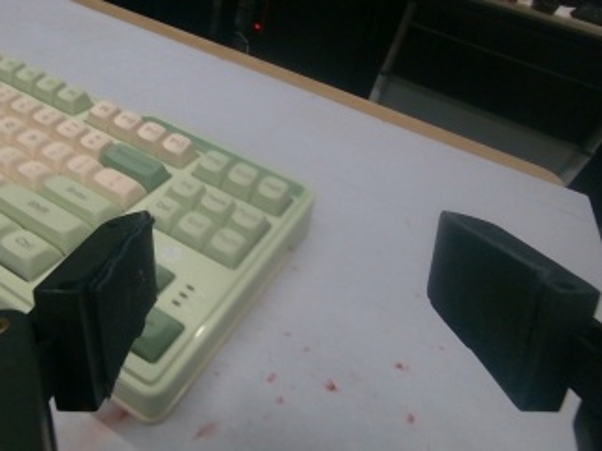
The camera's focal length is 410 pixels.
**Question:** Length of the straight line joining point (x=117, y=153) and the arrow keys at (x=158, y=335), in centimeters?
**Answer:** about 11.8 cm

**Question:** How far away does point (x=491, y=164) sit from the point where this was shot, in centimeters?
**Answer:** about 42.3 cm

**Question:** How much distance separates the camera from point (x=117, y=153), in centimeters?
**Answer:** about 21.9 cm

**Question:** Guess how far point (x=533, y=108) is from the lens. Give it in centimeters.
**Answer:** about 144.0 cm

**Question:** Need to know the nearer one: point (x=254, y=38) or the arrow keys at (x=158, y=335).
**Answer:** the arrow keys at (x=158, y=335)

